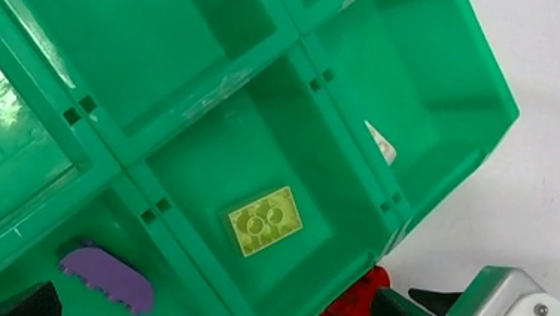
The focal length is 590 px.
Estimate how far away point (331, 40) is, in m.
0.416
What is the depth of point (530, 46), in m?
0.495
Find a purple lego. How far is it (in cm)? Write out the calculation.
Pixel: (90, 264)
Opposite edges: (70, 253), (152, 302)
Size in the image = sqrt((152 - 70)^2 + (302 - 253)^2) = 96 px
Real size: about 5.8 cm
Distance = focal length * real size / size in the image = 590 * 5.8 / 96 = 35.6 cm
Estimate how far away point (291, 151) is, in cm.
40.0
